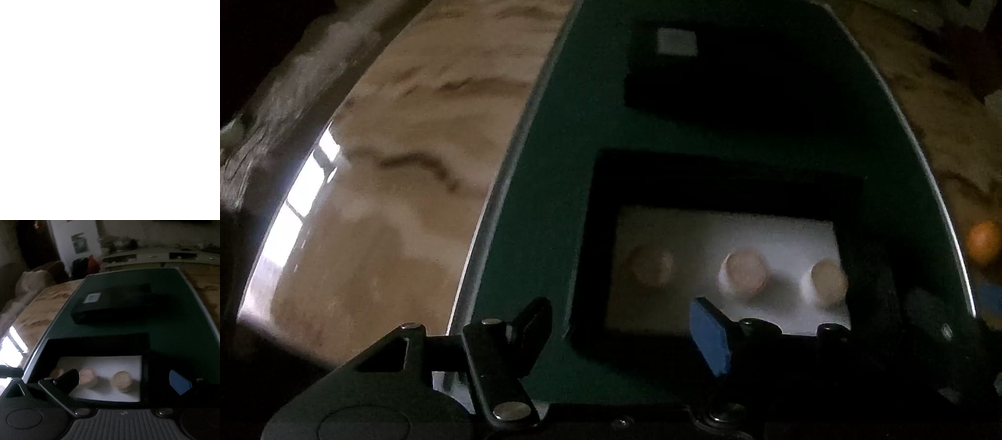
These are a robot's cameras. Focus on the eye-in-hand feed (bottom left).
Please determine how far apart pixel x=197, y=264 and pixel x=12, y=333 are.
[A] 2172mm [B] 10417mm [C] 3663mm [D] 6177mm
A

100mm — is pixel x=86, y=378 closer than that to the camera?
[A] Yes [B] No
B

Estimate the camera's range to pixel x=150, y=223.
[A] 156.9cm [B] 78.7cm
A

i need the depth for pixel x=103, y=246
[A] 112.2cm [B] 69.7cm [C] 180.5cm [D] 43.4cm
C

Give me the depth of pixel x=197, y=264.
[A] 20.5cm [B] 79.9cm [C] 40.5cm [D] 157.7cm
D

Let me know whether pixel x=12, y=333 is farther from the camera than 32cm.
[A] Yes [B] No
A

